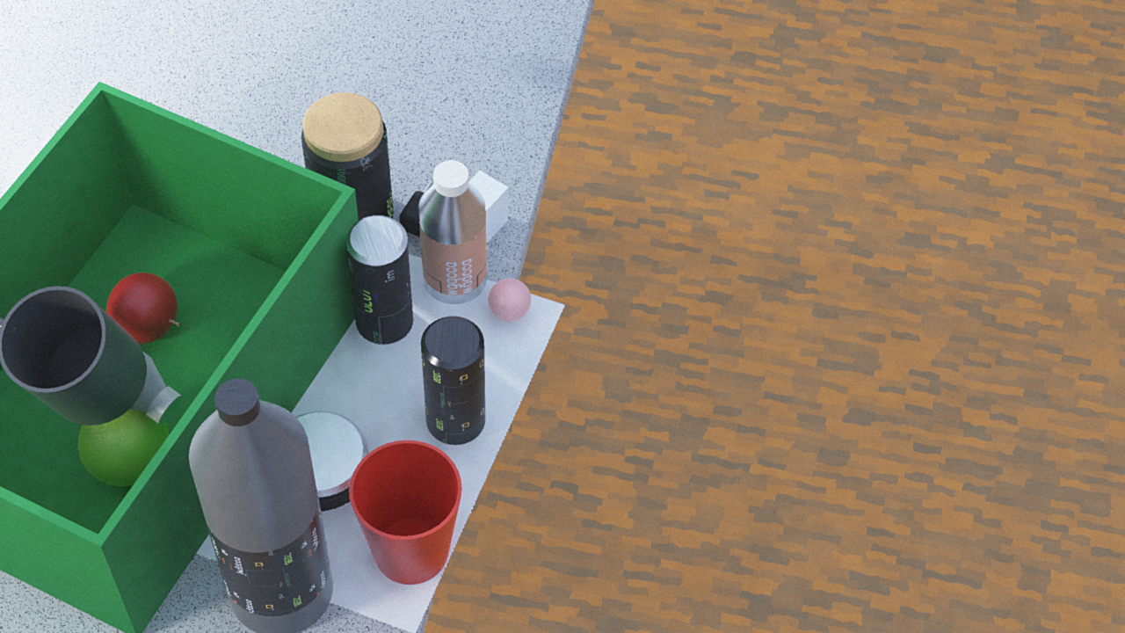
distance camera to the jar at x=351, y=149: 165 cm
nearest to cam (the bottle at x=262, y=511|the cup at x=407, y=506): The bottle
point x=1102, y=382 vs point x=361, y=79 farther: Point x=1102, y=382
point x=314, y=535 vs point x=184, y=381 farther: Point x=184, y=381
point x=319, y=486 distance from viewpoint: 158 cm
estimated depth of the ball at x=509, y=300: 169 cm
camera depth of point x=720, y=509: 261 cm
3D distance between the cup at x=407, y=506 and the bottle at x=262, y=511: 24 cm
